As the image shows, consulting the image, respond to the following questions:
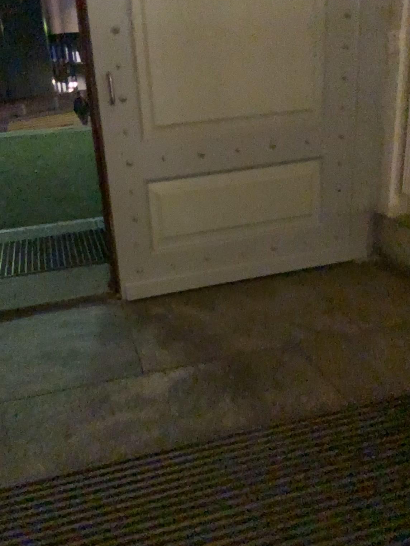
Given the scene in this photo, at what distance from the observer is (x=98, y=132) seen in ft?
9.00

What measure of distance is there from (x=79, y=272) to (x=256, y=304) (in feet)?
3.78

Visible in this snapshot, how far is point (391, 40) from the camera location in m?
2.93

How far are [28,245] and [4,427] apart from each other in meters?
2.01

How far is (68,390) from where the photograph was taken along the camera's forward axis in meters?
2.33

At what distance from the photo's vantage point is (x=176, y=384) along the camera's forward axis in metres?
2.35

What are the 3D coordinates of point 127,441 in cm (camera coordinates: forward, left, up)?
(204, 27, -60)

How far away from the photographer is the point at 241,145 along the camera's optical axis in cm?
296

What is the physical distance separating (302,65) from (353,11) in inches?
14.4

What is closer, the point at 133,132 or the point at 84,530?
the point at 84,530

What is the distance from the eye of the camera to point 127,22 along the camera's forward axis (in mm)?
2577

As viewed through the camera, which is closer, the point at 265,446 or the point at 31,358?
the point at 265,446

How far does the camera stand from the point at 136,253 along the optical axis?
9.89 ft

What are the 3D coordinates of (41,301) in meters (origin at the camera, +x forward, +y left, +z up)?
(3.10, 0.90, -0.16)

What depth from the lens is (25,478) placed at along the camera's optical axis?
6.17ft

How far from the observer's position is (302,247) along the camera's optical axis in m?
3.29

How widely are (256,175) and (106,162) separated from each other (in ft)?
2.67

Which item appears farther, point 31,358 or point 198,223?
point 198,223

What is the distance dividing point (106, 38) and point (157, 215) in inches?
35.7

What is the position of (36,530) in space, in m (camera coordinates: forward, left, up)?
(1.70, 0.50, -0.76)

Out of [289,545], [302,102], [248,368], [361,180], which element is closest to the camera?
[289,545]

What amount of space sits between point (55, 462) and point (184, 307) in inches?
47.3

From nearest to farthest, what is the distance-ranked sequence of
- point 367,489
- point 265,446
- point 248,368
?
point 367,489, point 265,446, point 248,368
